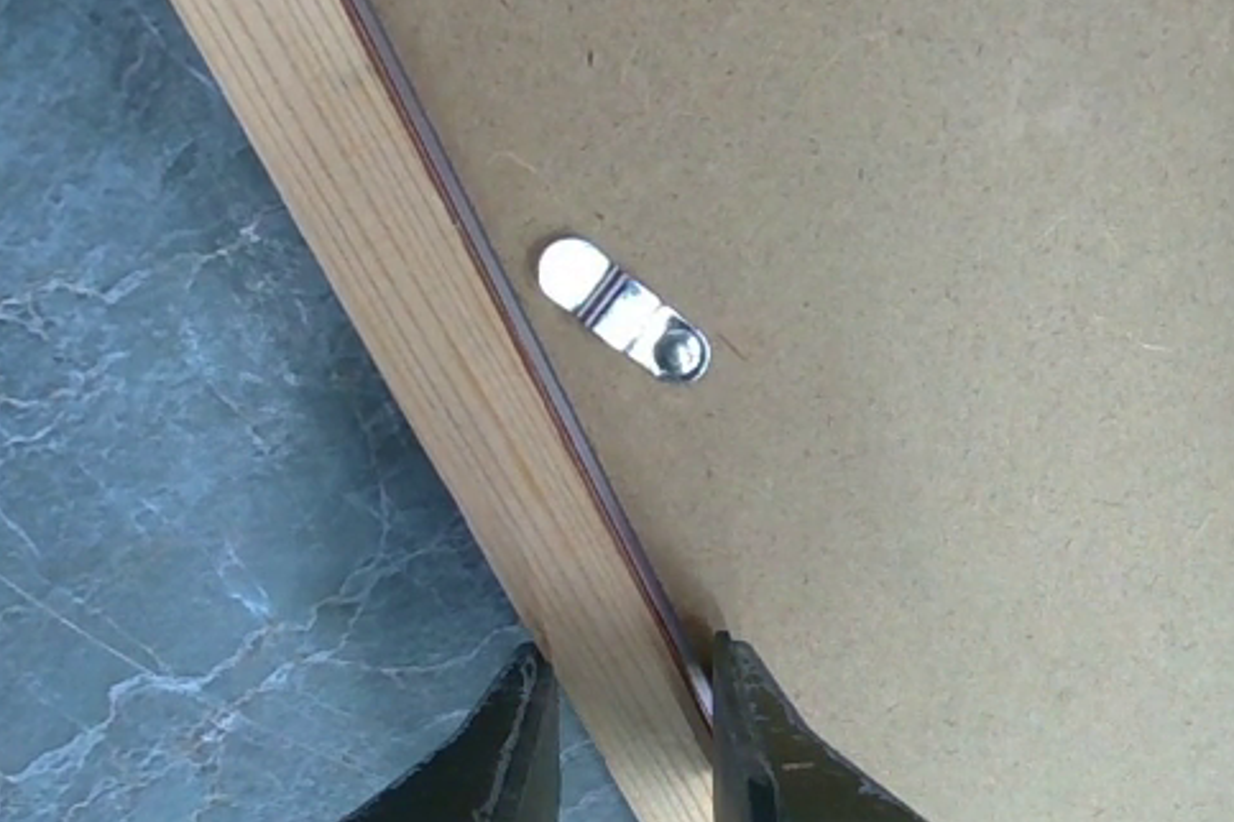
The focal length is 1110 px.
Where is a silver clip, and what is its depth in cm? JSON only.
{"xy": [586, 284], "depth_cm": 13.4}
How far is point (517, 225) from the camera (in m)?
0.131
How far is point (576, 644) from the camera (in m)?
0.143
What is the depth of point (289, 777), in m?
0.160
